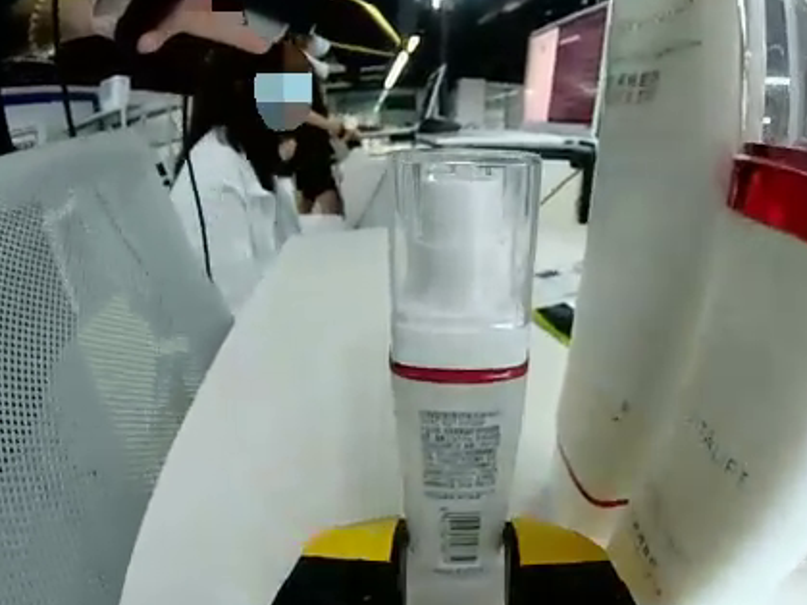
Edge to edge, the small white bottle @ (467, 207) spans 25mm.
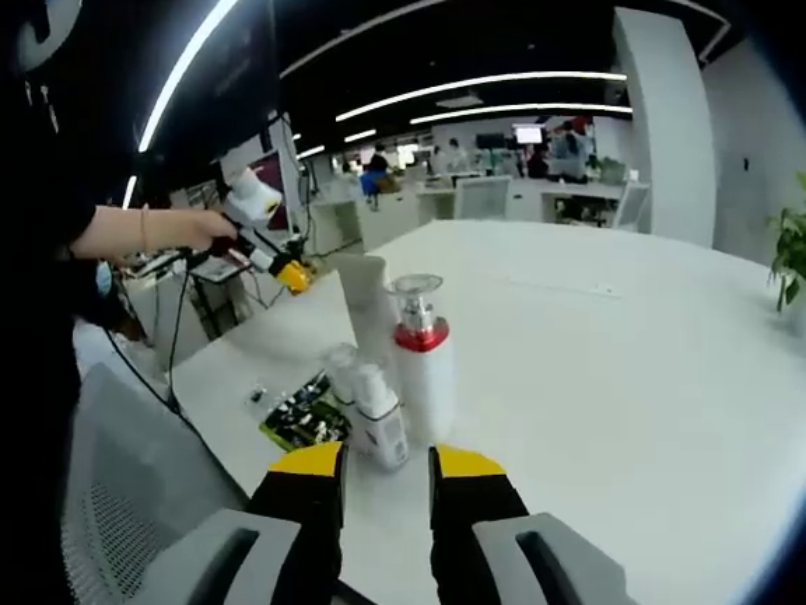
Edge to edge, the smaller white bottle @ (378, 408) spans 38mm.
